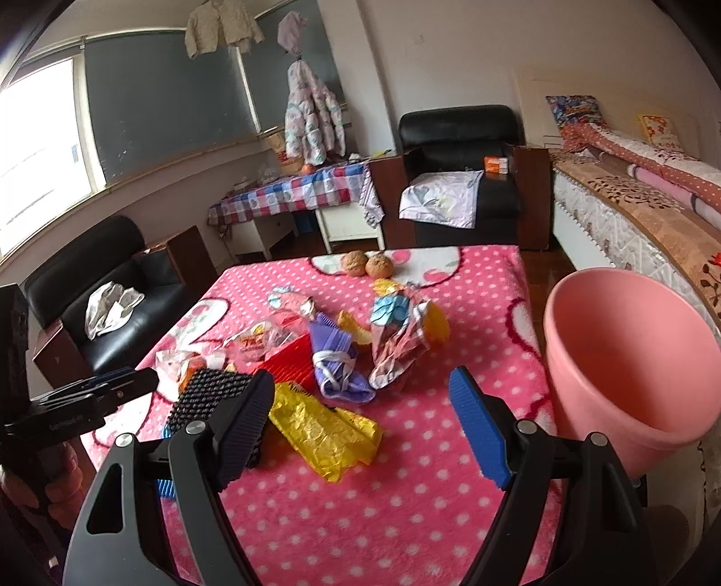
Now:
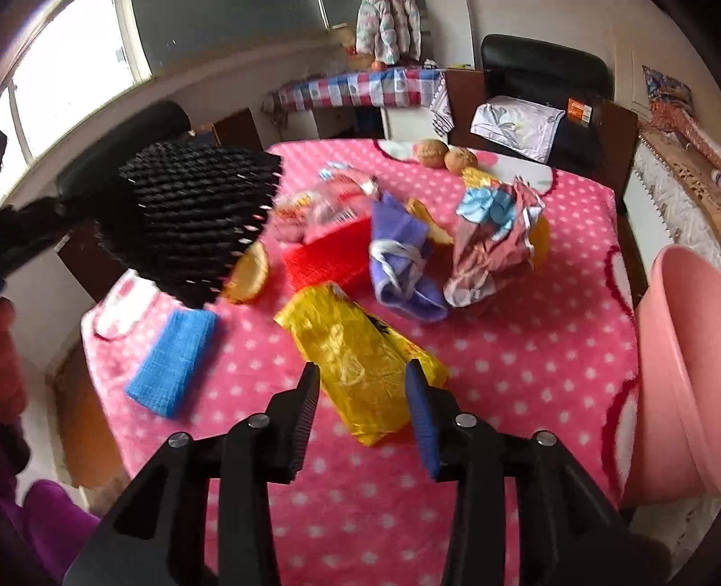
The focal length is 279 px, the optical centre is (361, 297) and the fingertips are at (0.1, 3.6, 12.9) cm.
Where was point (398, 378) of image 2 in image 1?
[348, 433]
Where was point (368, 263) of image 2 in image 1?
[313, 369]
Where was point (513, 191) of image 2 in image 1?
[407, 295]
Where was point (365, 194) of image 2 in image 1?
[304, 316]
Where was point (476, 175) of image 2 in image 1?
[383, 284]
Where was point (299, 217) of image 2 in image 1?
[258, 342]
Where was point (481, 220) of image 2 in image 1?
[387, 322]
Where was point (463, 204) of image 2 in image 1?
[373, 312]
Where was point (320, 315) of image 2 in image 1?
[286, 399]
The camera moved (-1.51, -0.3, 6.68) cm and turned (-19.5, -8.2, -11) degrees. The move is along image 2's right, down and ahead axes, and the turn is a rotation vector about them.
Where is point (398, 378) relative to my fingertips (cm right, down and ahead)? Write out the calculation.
In image 1: (348, 433)
Lens distortion: too large to triangulate
Depth by eye ≈ 12.3 cm
Right of the camera = (x - centre x) * depth / focal length = (398 - 361) * 12.3 / 279 = 1.6 cm
Down from the camera = (y - centre y) * depth / focal length = (378 - 297) * 12.3 / 279 = 3.6 cm
Offset = (right, down, depth) - fingertips = (1.6, 3.6, 12.3) - (0.1, 3.6, 12.9) = (1.5, 0.0, -0.6) cm
Between the fingers? yes
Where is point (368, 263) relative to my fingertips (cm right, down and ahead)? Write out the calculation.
In image 1: (313, 369)
Lens distortion: too large to triangulate
Depth by eye ≈ 18.4 cm
Right of the camera = (x - centre x) * depth / focal length = (368 - 361) * 18.4 / 279 = 0.5 cm
Down from the camera = (y - centre y) * depth / focal length = (263 - 297) * 18.4 / 279 = -2.2 cm
Offset = (right, down, depth) - fingertips = (0.5, -2.2, 18.4) - (0.1, 3.6, 12.9) = (0.4, -5.8, 5.5) cm
Between the fingers? no
